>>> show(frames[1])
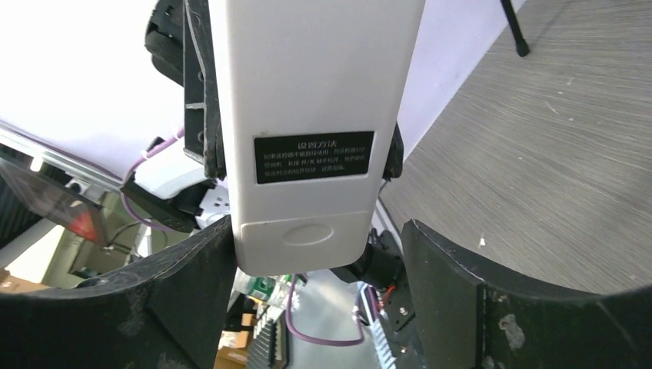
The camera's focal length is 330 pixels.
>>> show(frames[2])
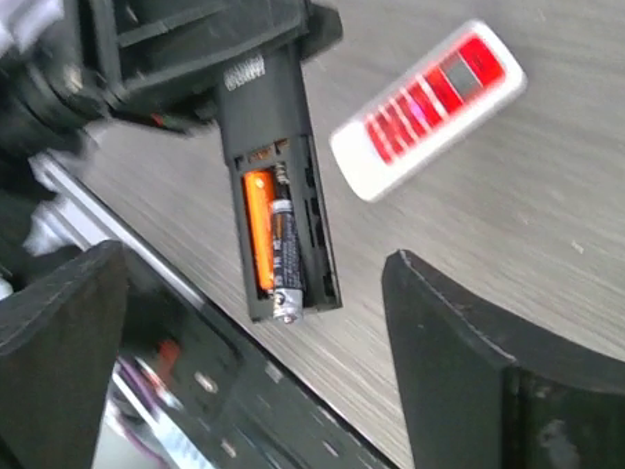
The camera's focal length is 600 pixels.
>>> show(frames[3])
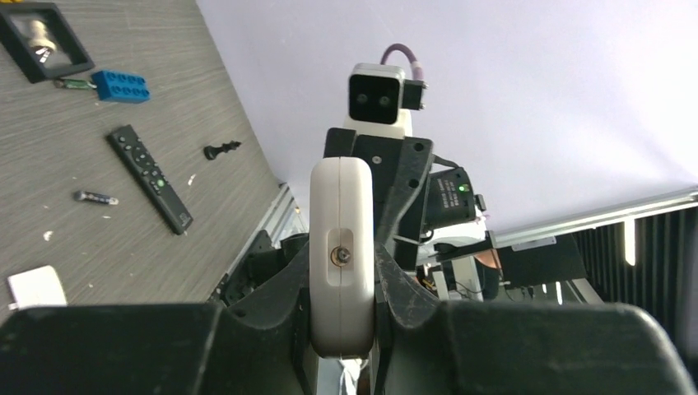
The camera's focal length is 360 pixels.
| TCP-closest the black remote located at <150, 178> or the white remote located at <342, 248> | The white remote |
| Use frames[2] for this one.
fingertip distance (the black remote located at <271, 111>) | 81 mm |
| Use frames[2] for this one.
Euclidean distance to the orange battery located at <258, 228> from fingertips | 65 mm |
